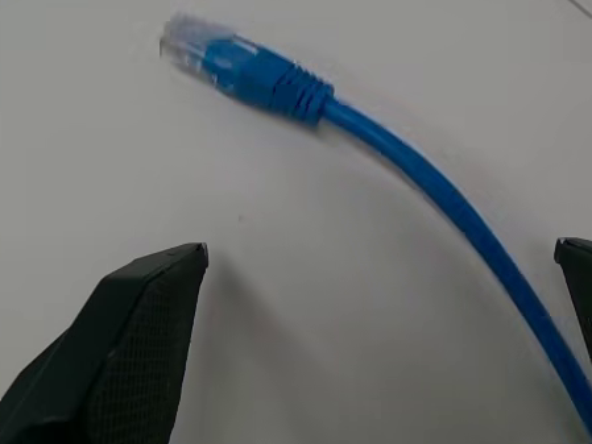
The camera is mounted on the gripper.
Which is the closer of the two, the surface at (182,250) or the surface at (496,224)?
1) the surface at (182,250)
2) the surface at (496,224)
1
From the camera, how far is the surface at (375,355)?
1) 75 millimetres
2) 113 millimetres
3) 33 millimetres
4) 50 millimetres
2
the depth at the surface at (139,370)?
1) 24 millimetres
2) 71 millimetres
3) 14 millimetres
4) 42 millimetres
2
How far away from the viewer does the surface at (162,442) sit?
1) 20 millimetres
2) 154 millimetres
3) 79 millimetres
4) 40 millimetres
3
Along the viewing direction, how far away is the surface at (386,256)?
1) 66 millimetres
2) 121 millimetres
2
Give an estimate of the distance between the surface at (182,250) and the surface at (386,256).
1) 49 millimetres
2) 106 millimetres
1
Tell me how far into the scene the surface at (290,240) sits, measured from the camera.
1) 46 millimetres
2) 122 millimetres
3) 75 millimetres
2
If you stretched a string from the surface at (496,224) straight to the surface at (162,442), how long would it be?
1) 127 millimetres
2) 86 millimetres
2
